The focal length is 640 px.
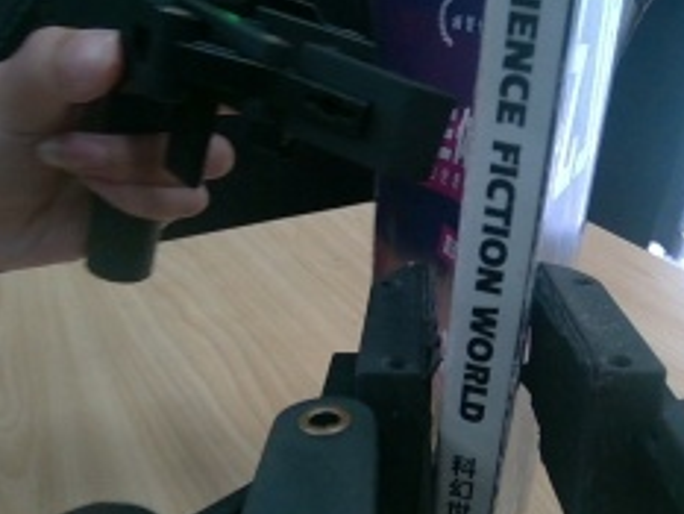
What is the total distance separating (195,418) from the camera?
359 millimetres

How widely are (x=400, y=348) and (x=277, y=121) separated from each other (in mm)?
98

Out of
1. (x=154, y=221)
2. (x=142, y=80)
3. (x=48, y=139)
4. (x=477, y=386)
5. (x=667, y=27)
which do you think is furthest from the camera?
(x=667, y=27)

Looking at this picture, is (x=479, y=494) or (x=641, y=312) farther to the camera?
(x=641, y=312)

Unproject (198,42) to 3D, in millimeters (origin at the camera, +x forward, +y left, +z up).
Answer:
(161, 34, 51)

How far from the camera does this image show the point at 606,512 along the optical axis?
70 mm

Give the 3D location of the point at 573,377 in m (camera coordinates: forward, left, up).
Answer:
(0.071, -0.027, -0.014)

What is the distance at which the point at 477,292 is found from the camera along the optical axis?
0.066 metres

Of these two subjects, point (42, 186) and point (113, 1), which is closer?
point (113, 1)

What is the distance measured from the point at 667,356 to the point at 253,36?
0.366 meters

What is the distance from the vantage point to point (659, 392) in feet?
0.216

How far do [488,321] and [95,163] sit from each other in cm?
17.5

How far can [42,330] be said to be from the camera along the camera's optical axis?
0.435 metres

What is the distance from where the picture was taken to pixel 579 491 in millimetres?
70

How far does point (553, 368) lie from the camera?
0.256 ft

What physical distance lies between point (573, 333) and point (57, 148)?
183mm

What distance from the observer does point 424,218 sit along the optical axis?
158 millimetres

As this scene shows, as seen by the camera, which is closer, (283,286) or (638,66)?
(283,286)

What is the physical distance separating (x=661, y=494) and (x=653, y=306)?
1.478ft

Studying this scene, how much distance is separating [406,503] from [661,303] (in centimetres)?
45.9

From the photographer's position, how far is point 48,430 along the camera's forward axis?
1.152 feet

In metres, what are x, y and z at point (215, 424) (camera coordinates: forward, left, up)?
(0.354, 0.067, -0.091)

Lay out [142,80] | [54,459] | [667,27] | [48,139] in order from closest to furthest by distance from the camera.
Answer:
1. [142,80]
2. [48,139]
3. [54,459]
4. [667,27]
